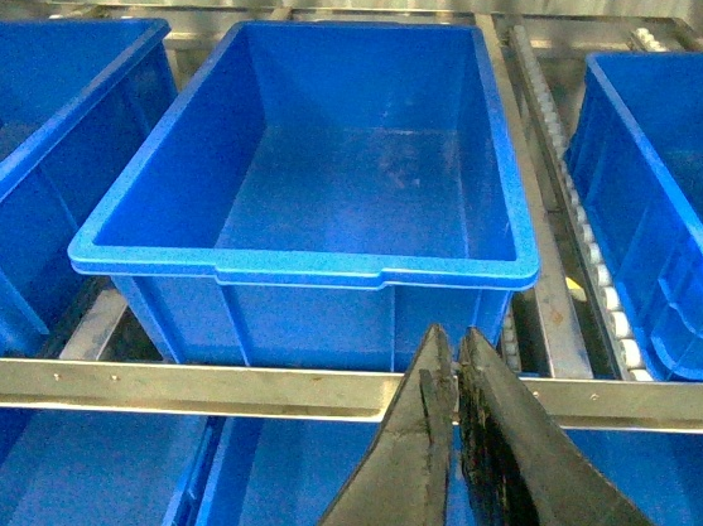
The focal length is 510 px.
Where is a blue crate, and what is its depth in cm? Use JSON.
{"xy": [321, 204], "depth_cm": 68.2}
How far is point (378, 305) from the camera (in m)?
0.40
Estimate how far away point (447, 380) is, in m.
0.08
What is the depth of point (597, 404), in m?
0.45
